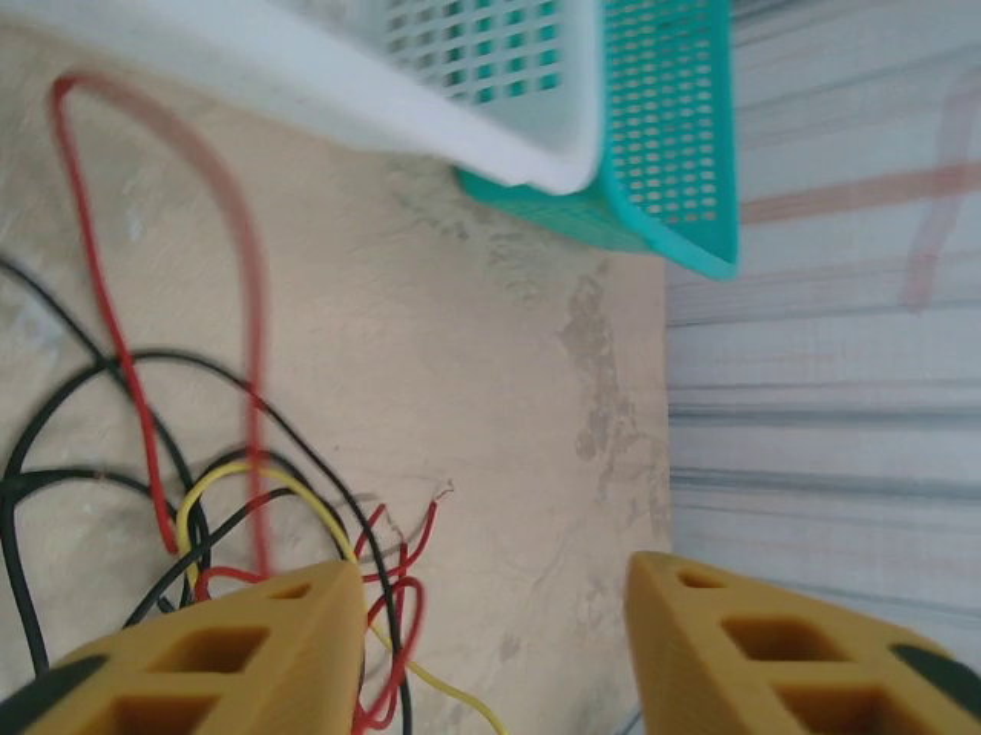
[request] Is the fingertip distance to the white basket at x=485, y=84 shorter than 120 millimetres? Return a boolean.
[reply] False
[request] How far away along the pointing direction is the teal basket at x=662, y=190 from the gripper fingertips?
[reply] Around 42.3 centimetres forward.
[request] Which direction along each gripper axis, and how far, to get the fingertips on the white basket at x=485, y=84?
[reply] You'd move 0.2 centimetres left, 6.7 centimetres up and 21.1 centimetres forward.
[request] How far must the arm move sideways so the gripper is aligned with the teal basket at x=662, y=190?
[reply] 13.9 centimetres right, roughly.
